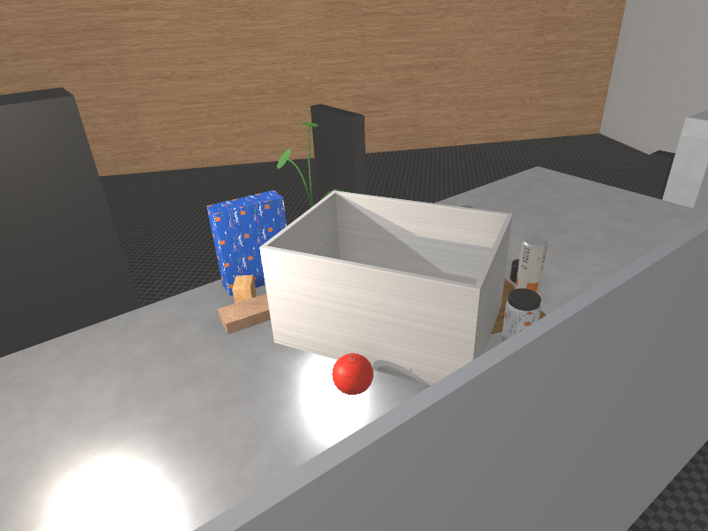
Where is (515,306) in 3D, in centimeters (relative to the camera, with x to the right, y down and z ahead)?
(29.4, 7.5, 89.3)

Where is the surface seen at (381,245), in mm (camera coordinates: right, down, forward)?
(64, -46, 1134)

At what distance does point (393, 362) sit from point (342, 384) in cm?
10.9

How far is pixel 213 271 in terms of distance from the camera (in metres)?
2.80

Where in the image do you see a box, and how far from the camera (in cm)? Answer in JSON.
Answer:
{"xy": [244, 234], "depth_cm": 112.2}

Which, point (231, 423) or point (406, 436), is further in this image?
point (231, 423)

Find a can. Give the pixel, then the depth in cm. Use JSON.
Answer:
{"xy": [531, 263], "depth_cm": 105.7}

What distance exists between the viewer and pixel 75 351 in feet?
3.31

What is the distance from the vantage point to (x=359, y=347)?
0.91 meters

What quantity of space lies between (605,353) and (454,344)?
8.88 inches

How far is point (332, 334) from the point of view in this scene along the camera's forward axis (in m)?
0.92

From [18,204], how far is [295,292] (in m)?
1.24

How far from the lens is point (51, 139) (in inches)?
62.92

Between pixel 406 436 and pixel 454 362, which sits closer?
pixel 406 436

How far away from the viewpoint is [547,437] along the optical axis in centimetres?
73.0

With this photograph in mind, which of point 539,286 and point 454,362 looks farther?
point 539,286

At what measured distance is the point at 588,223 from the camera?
1.43 metres

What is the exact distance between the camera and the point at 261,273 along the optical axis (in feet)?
3.90

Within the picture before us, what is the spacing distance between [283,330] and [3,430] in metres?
0.50

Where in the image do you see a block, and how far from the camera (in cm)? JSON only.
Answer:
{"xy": [243, 288], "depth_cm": 109.9}
